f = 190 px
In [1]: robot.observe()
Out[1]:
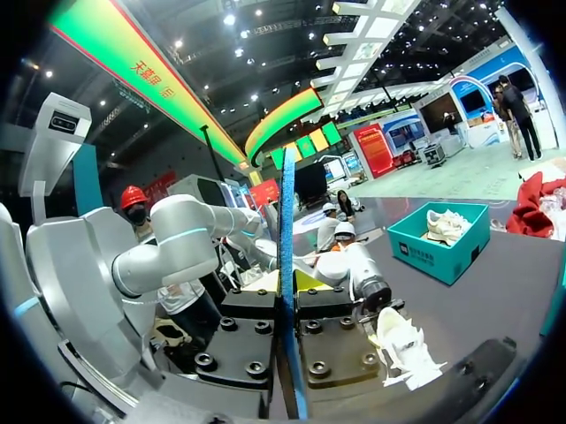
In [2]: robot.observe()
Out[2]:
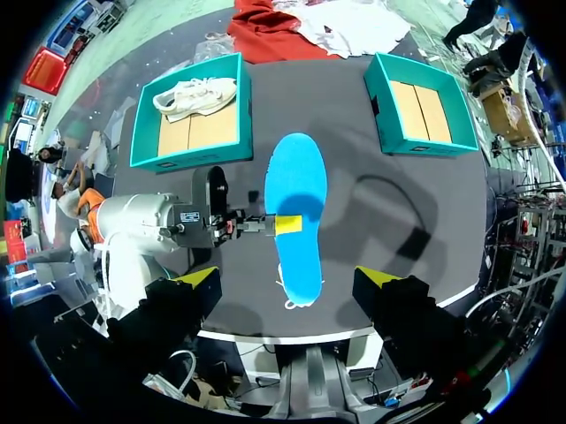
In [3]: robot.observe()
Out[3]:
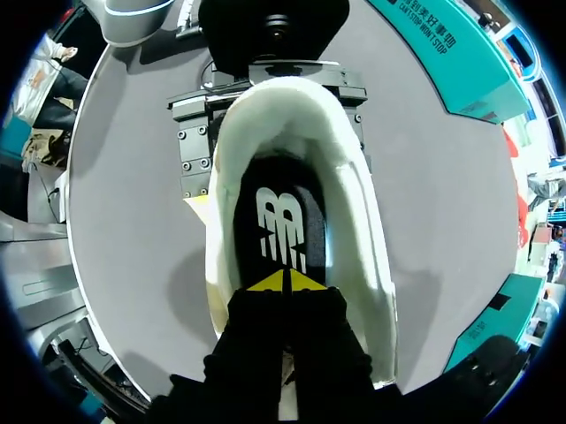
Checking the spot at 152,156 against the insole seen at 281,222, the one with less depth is the insole seen at 281,222.
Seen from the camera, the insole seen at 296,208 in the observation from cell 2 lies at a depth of 0.26 m.
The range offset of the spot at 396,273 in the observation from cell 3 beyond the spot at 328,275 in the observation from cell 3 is 0.04 m.
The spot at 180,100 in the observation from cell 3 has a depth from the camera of 0.09 m.
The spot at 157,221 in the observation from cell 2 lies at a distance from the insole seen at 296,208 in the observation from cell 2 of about 0.20 m.
